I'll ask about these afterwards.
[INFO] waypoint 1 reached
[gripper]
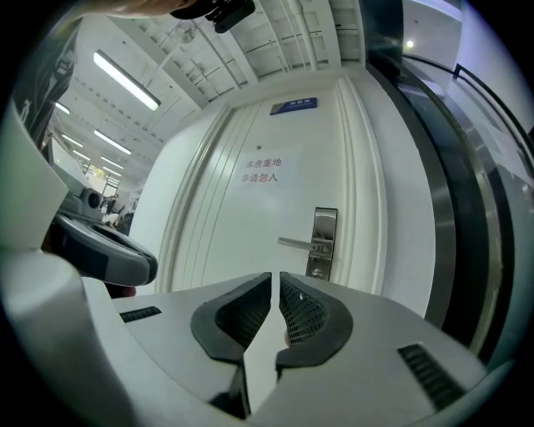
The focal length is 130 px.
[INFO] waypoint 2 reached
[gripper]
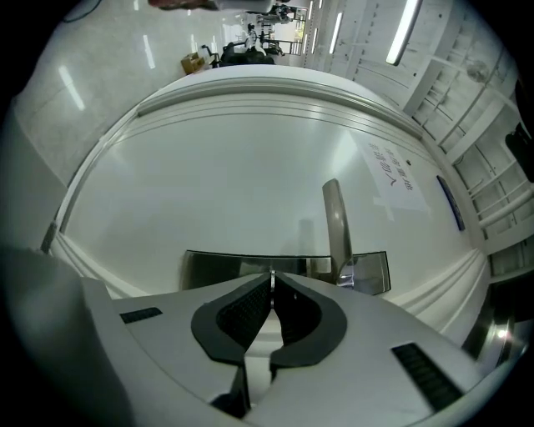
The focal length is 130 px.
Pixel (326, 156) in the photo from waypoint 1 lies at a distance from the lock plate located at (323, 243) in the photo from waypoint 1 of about thirty-three centimetres.
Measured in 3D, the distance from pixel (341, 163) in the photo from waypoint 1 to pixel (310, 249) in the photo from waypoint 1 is thirty-three centimetres.
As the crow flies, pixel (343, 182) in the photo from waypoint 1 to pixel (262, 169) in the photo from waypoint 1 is thirty-three centimetres.
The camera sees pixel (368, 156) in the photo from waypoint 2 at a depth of twenty-nine centimetres.
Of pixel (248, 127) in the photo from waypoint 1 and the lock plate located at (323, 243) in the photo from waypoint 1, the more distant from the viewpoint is pixel (248, 127) in the photo from waypoint 1.
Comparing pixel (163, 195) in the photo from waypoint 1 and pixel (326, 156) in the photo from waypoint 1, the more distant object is pixel (163, 195) in the photo from waypoint 1.
